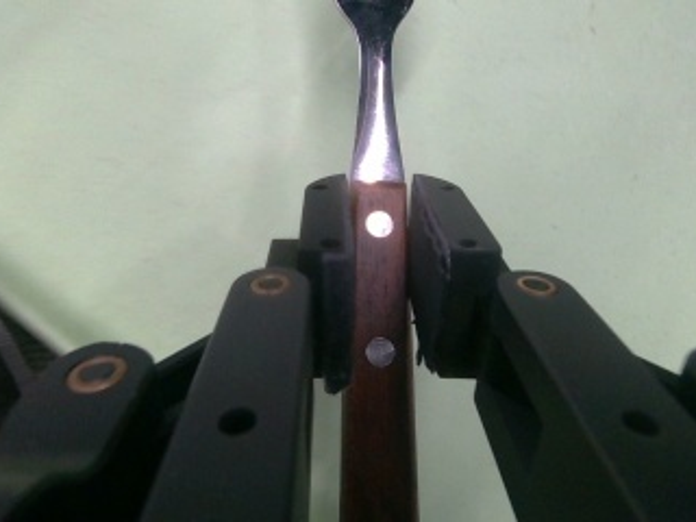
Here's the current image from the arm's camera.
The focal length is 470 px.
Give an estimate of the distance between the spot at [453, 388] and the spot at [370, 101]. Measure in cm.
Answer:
8.1 centimetres
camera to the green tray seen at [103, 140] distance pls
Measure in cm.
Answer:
13.1 centimetres
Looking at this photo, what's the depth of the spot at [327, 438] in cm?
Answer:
12.2 centimetres
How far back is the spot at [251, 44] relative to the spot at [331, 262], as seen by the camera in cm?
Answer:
6.0 centimetres
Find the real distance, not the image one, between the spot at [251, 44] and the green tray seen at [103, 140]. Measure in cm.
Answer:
5.1 centimetres
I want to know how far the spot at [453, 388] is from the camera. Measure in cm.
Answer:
13.5 centimetres
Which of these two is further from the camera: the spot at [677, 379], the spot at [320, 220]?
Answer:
the spot at [320, 220]
